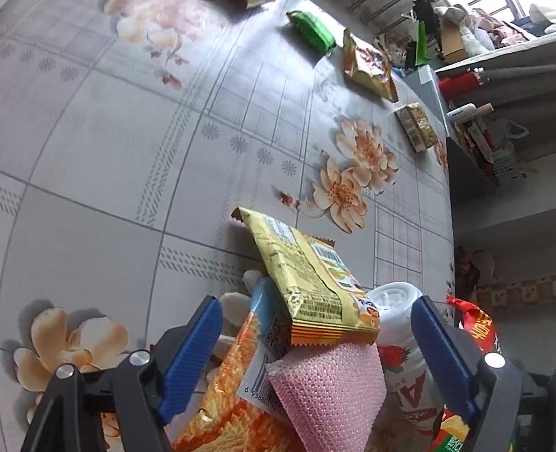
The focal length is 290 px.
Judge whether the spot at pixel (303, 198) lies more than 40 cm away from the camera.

nope

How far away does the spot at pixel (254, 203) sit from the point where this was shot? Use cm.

~21.6 cm

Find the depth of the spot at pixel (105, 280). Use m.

~0.145 m

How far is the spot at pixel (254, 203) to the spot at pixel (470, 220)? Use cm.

~137.8 cm

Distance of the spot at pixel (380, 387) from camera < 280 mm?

yep

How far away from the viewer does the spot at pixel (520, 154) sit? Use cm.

~97.3 cm

